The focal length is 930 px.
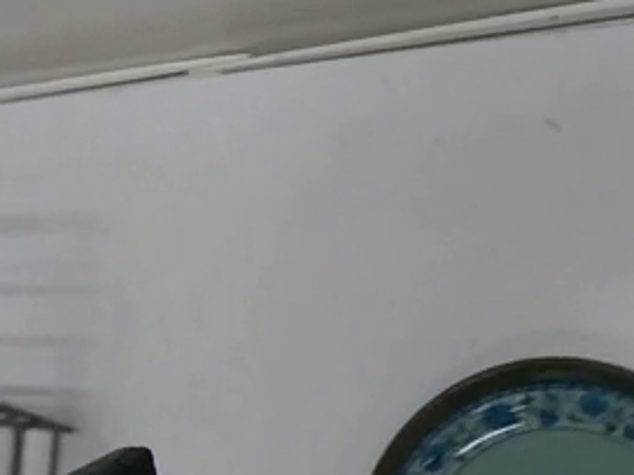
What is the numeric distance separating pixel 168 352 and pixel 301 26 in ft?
0.491

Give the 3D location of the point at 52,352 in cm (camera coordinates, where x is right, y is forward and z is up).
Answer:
(-11.9, 43.9, -5.4)

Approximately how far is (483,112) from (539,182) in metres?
0.038

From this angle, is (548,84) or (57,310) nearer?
(548,84)

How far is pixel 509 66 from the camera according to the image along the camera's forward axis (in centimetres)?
35.8

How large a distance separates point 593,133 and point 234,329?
0.547 feet

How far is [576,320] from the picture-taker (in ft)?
1.058

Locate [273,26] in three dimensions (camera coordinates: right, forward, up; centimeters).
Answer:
(-1.7, 41.0, 8.8)

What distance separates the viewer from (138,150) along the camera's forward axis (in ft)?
1.441

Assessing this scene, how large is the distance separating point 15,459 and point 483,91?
268 mm

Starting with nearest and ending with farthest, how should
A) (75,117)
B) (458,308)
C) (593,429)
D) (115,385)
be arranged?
(593,429) → (458,308) → (115,385) → (75,117)

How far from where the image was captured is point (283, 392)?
376 mm

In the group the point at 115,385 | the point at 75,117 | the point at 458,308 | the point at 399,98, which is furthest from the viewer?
the point at 75,117

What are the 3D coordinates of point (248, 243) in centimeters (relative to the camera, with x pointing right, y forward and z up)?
(-2.8, 40.0, -0.3)

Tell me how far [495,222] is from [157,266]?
156 mm

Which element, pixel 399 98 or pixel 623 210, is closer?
pixel 623 210

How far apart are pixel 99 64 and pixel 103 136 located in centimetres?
3.5

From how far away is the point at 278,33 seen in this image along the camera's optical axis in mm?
413

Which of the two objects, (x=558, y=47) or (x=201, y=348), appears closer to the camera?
(x=558, y=47)

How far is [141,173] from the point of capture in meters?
0.436

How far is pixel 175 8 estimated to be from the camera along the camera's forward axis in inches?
15.88

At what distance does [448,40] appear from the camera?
0.374 meters

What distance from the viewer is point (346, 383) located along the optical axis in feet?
1.188
